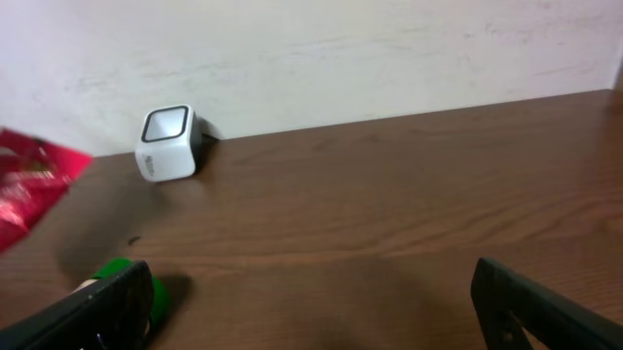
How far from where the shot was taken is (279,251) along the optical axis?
340 mm

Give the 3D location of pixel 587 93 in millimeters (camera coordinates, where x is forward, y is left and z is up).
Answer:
(563, -502, 144)

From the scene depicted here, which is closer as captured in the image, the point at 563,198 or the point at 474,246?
the point at 474,246

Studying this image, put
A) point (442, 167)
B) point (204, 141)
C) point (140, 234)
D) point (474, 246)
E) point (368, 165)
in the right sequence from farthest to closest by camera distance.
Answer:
point (204, 141) > point (368, 165) > point (442, 167) > point (140, 234) > point (474, 246)

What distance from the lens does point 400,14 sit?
510mm

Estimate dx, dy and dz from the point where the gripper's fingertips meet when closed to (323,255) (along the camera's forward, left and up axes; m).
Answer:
(0.230, -0.016, -0.049)

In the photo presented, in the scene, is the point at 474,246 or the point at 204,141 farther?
the point at 204,141

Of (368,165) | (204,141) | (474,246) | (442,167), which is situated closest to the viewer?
(474,246)

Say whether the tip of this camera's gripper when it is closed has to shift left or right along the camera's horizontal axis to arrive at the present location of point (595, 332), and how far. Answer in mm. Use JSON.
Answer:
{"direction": "right", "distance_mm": 53}

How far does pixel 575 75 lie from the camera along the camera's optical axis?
22.18 inches

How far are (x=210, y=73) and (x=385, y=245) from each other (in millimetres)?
425

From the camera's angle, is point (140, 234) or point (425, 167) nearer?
point (140, 234)

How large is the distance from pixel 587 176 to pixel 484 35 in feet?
0.938

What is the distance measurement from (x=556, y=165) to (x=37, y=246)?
2.236 ft

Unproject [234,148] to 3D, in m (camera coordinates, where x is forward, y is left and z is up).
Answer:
(0.582, 0.137, 0.047)

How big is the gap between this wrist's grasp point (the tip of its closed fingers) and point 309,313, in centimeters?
19.5

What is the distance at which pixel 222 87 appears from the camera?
570mm

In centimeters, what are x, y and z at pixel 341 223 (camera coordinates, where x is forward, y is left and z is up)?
(36.5, -3.7, -5.7)

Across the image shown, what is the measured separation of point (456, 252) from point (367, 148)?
24.0cm

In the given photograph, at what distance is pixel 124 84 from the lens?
56.5 cm

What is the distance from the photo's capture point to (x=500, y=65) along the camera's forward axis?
0.554 metres

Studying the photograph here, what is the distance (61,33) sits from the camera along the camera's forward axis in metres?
0.521

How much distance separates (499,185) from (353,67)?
0.305m

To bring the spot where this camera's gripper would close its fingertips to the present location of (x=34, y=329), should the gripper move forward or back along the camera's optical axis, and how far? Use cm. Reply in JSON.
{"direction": "back", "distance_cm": 3.8}

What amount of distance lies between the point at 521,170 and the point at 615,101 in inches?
11.61

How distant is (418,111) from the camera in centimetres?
59.7

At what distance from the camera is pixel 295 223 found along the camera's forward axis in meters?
0.376
